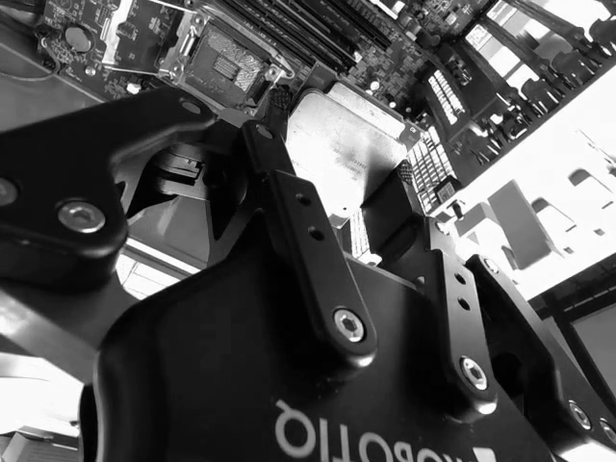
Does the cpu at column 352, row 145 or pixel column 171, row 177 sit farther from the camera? cpu at column 352, row 145
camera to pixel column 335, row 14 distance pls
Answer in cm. 29.3
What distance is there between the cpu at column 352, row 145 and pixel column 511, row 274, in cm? 42.6
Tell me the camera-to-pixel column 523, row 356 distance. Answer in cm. 10.6
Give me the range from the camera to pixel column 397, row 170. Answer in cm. 15.3
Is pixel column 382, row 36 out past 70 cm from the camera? no
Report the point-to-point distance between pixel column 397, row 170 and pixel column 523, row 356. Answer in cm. 8.0
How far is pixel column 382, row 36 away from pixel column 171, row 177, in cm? 25.5
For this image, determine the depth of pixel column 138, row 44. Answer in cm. 31.4
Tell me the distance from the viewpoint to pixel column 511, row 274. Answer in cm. 48.5
